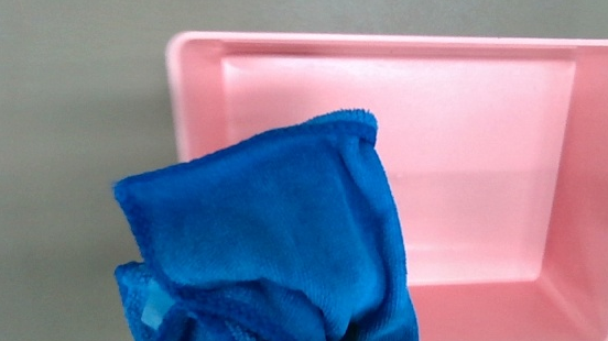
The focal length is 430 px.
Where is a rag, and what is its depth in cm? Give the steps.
Position in the image: (271, 254)
Edges: (130, 329), (405, 264)
Apparent size = √((405 - 130)² + (329 - 264)²) = 283 px
Physical size ≈ 9.6 cm
Distance from the camera = focal length × physical size / apparent size = 430 × 9.6 / 283 = 14.6 cm
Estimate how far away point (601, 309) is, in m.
0.350
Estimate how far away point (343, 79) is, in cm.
35.3
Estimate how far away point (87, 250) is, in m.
0.381
